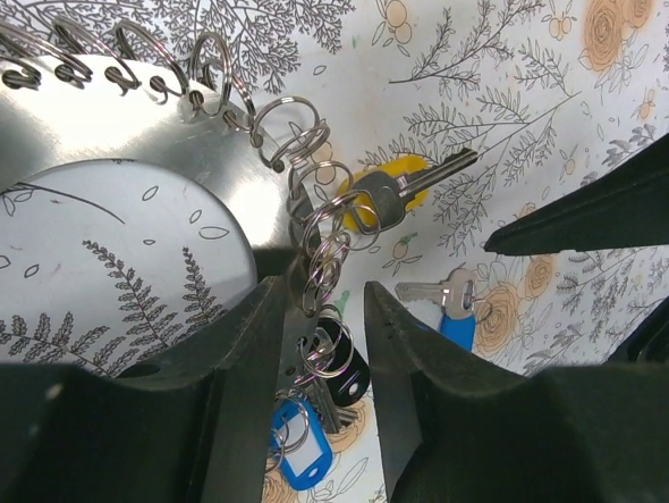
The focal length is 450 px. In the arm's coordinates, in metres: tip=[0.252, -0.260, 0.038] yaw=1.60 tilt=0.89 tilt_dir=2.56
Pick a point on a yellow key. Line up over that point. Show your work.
Yellow key: pixel (409, 162)
Going straight down, the gripper lands at: (296, 276)
Error right in the image ≈ 0.052 m
Error up in the image ≈ 0.041 m
Image right, in the arm's axes = (cos(yaw), sin(yaw)) = (cos(1.60), sin(1.60)) = (-0.029, 1.000)
Image up, in the arm's axes = (-sin(yaw), cos(yaw)) = (-1.000, -0.029)
Move = error right × image right + error up × image up = 0.052 × (-0.029, 1.000) + 0.041 × (-1.000, -0.029) = (-0.043, 0.051) m
Goal = tip + move = (0.252, -0.260) + (-0.043, 0.051) = (0.209, -0.209) m
Length of the move = √((-0.043)² + 0.051²) = 0.067 m
Lined up already (within 0.02 m)? 0.067 ≥ 0.02, so no
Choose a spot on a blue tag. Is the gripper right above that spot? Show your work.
Blue tag: pixel (457, 329)
Going straight down, the gripper lands at: (296, 276)
Error right in the image ≈ 0.090 m
Error up in the image ≈ -0.040 m
Image right, in the arm's axes = (cos(yaw), sin(yaw)) = (cos(1.60), sin(1.60)) = (-0.029, 1.000)
Image up, in the arm's axes = (-sin(yaw), cos(yaw)) = (-1.000, -0.029)
Move = error right × image right + error up × image up = 0.090 × (-0.029, 1.000) + (-0.040) × (-1.000, -0.029) = (0.037, 0.091) m
Goal = tip + move = (0.252, -0.260) + (0.037, 0.091) = (0.289, -0.169) m
Length of the move = √(0.037² + 0.091²) = 0.098 m
Lined up (within 0.02 m)? 0.098 ≥ 0.02, so no
